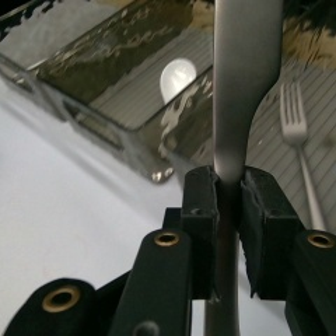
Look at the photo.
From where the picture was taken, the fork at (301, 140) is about 11.2 inches away.
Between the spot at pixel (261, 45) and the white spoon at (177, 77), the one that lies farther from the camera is the white spoon at (177, 77).
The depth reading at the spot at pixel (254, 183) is 3.5 inches.
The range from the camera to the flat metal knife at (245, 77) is 3.5 inches.
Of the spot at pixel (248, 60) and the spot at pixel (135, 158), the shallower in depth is the spot at pixel (248, 60).
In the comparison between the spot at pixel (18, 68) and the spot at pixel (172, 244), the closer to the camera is the spot at pixel (172, 244).
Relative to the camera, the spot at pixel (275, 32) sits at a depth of 3.3 inches.
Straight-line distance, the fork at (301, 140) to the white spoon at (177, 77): 6.3 inches.
